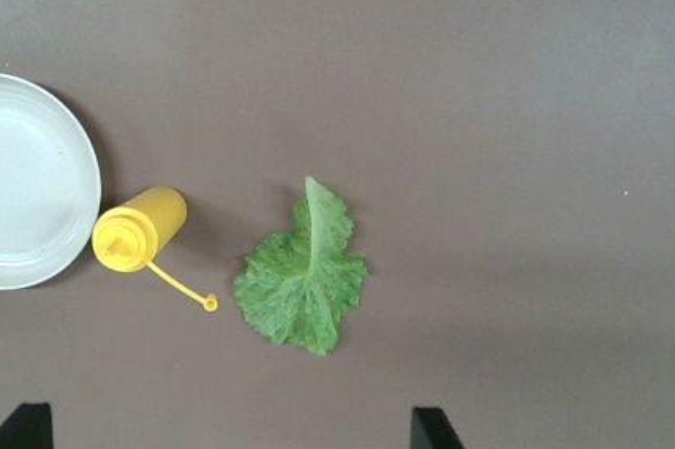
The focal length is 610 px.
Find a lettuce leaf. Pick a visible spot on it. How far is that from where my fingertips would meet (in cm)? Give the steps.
Where the fingertips would meet: pixel (237, 421), depth ≈ 16.4 cm
Lettuce leaf: pixel (305, 275), depth ≈ 55.9 cm
Forward = object depth − fingertip depth = 55.9 − 16.4 = 39.5 cm
Right of the fingertips ≈ 3.7 cm
Down from the fingertips ≈ 1.1 cm
Total distance = √(forward² + right² + down²) = √(39.5² + 3.7² + 1.1²) = 39.7 cm
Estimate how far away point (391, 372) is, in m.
0.594
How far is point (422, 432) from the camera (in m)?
0.135
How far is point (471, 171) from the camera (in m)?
0.562
